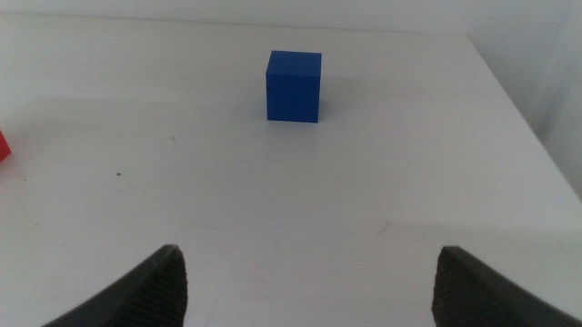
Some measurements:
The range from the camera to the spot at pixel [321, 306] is 25 cm.
